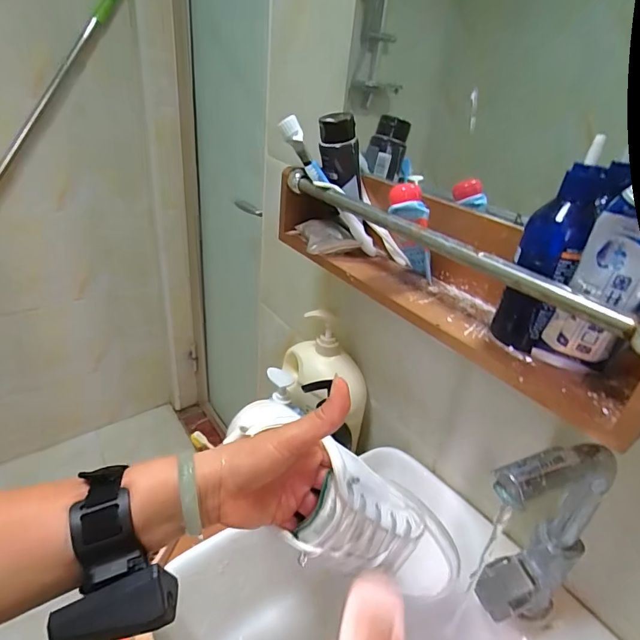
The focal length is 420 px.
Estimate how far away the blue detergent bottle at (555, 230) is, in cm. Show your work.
Edges: (601, 133), (517, 352)
True span ≈ 18.9 cm
Span in the image = √((601 - 517)² + (352 - 133)²) = 235 px
Distance = focal length · true span / span in the image = 420 · 18.9 / 235 = 33.8 cm
